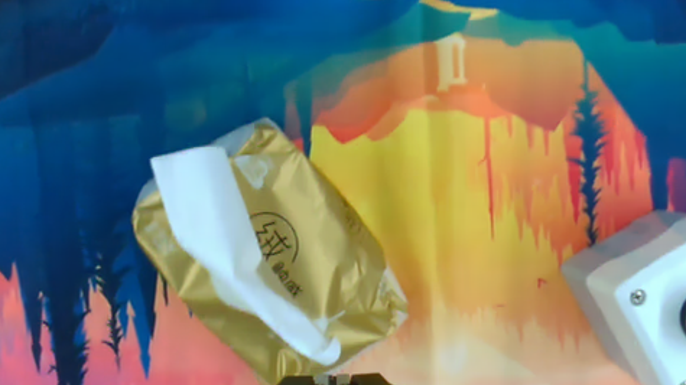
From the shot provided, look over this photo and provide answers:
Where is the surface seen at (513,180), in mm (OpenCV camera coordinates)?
(99, -7, 381)

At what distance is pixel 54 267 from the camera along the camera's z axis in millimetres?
372

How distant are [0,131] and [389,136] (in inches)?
8.59

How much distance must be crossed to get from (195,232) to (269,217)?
0.046 metres

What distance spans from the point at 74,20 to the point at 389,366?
26.6 centimetres

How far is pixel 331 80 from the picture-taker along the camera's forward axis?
37.3 cm

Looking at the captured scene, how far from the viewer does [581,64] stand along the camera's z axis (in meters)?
0.379

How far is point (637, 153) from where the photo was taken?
0.384m

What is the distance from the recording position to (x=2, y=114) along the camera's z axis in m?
0.367

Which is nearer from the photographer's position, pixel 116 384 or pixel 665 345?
pixel 665 345

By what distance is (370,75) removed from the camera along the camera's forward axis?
0.372 m

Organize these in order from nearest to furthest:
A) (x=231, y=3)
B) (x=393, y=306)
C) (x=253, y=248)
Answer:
(x=253, y=248) < (x=393, y=306) < (x=231, y=3)

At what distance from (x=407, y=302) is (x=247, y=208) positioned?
0.117m

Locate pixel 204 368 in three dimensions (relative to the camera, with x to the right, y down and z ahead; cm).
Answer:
(-8.1, 10.3, 37.9)

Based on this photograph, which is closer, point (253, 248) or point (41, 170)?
point (253, 248)

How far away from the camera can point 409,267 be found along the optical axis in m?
0.378

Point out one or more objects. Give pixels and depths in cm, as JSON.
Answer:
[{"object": "white box", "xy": [679, 304], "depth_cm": 31.5}, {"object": "golden packet", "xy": [267, 263], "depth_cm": 31.9}]

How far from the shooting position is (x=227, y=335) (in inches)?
13.53
